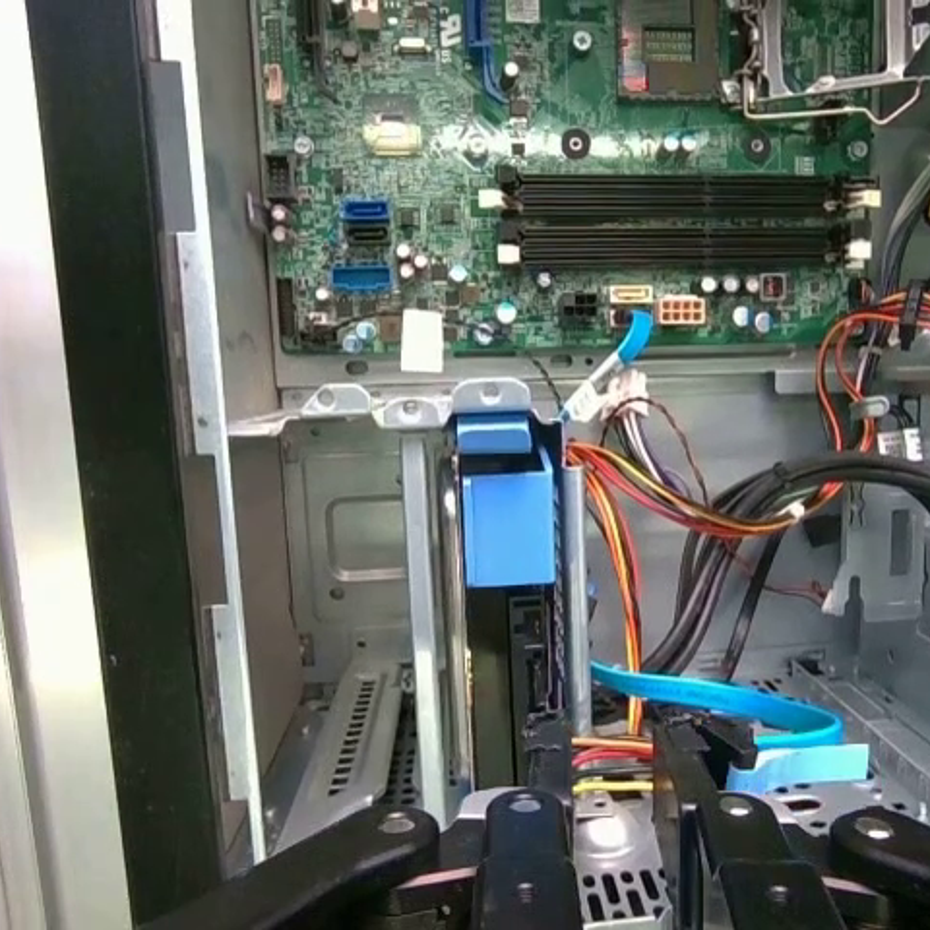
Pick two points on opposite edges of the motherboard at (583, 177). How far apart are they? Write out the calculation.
Real span ≈ 24.5 cm
Edge pixels: (264, 177), (867, 177)
Apparent span = 867 - 264 = 603 px
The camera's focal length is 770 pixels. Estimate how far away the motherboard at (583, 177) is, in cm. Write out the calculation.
Depth = focal length × real span / apparent span = 770 × 24.5 / 603 = 31.3 cm
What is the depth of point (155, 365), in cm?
15.1
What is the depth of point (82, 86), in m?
0.14
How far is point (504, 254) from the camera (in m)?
0.29
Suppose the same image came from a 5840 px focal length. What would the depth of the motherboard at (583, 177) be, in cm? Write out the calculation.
Depth = focal length × real span / apparent span = 5840 × 24.5 / 603 = 237.3 cm
